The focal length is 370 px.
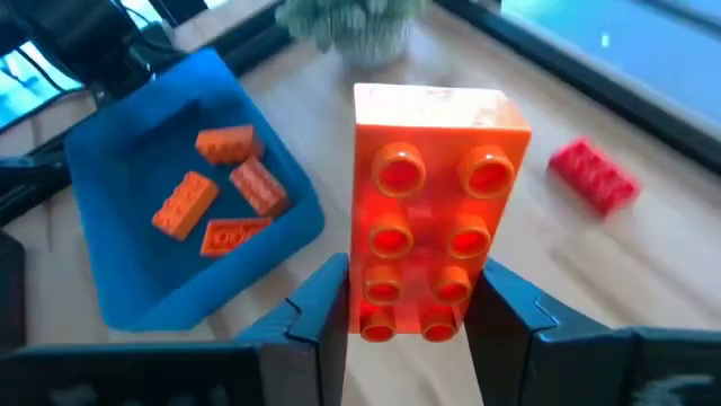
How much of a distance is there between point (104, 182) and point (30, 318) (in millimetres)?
153

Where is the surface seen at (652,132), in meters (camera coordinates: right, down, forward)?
(0.254, -0.063, 0.322)

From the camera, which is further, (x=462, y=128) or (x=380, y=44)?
(x=380, y=44)

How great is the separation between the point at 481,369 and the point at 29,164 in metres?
0.536

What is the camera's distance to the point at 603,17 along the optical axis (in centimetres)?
154.1

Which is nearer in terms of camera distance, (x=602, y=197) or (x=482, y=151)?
(x=482, y=151)

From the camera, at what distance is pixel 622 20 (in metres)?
1.508

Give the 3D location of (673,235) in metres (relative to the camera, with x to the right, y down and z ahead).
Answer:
(0.239, 0.025, 0.282)

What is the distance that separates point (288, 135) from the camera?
414 millimetres

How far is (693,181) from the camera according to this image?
298mm

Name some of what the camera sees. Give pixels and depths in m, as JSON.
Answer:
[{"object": "orange studded block", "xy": [434, 209], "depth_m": 0.077}, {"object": "fuzzy green plant", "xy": [349, 23], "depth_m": 0.335}]

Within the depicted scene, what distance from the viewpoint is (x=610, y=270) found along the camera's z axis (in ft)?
0.917

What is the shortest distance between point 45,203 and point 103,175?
118 mm

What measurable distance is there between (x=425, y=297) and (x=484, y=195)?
0.113 ft

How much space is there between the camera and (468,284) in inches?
3.35

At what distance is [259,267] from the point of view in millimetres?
318

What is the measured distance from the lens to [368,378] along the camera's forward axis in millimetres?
278

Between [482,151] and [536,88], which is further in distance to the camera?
[536,88]
